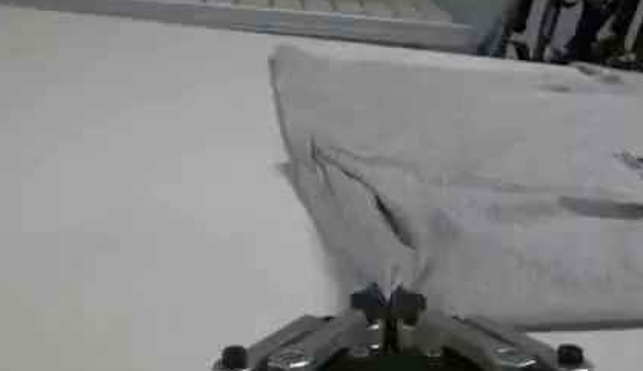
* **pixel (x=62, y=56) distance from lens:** 44.6 centimetres.
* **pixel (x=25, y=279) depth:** 22.7 centimetres.
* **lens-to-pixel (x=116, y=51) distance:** 46.6 centimetres.
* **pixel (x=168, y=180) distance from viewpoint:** 30.2 centimetres.
